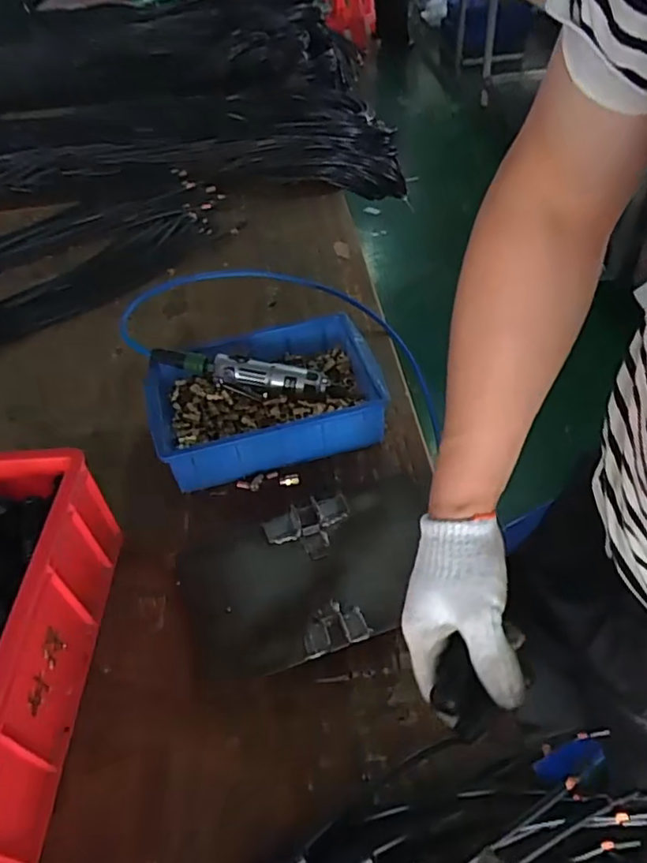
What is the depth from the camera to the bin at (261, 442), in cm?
79.3
